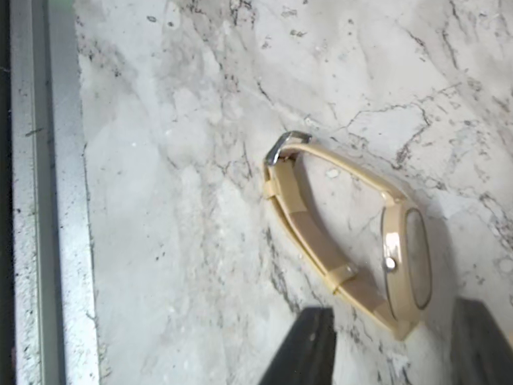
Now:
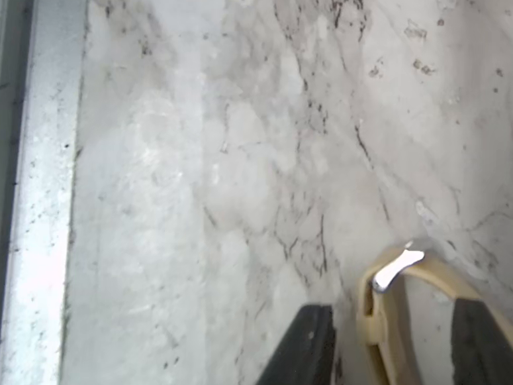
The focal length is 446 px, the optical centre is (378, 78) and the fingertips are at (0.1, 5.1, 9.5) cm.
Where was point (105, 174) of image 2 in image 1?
[103, 154]
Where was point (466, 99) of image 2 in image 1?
[330, 45]
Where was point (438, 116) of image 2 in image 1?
[312, 60]
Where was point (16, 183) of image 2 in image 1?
[56, 189]
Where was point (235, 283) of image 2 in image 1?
[193, 198]
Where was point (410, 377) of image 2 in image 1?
[310, 219]
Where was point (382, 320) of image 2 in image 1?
[276, 181]
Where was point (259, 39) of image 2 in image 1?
[187, 46]
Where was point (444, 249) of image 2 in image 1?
[328, 142]
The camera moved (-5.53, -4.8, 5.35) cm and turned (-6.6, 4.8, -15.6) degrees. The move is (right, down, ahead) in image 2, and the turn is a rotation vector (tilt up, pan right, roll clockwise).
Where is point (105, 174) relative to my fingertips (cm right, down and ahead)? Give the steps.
Same point in image 1: (103, 154)
Lens distortion: small
Corrected for the turn = (103, 154) rotated by (6.6, -4.8, 15.6) degrees = (46, 20)
Shift in y = 20 - 174 = -154 px
Pixels from centre = 20 - 78 = -58 px
Depth = (focal length * move down - pixels from centre * move ahead) / shift = (446 * (-4.8) - (-58) * 5.35) / (-154) = (-2140.8 - (-310.3)) / (-154) = -1830.5 / (-154) = 11.9 cm
Right of the camera: about -7.3 cm
Down from the camera: about 2.4 cm
From the fingertips = (right, down, depth) - fingertips = (-7.3, 2.4, 11.9) - (0.1, 5.1, 9.5) = (-7.4, -2.7, 2.4) cm
Is that point where the fingertips would close? no
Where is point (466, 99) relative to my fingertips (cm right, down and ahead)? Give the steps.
Same point in image 1: (330, 45)
Lens distortion: small
Corrected for the turn = (330, 45) rotated by (6.6, -4.8, 15.6) degrees = (309, -25)
Shift in x = 309 - 466 = -157 px
Pixels from centre = 309 - 378 = -69 px
Depth = (focal length * move right - pixels from centre * move ahead) / shift = (446 * (-5.53) - (-69) * 5.35) / (-157) = (-2466.38 - (-369.15)) / (-157) = -2097.23 / (-157) = 13.4 cm
Right of the camera = (x - centre x) * depth / focal length = (466 - 378) * 13.4 / 446 = 2.6 cm
Down from the camera = (y - centre y) * depth / focal length = (99 - 78) * 13.4 / 446 = 0.6 cm
From the fingertips = (right, down, depth) - fingertips = (2.6, 0.6, 13.4) - (0.1, 5.1, 9.5) = (2.5, -4.5, 3.9) cm
Is that point where the fingertips would close? no
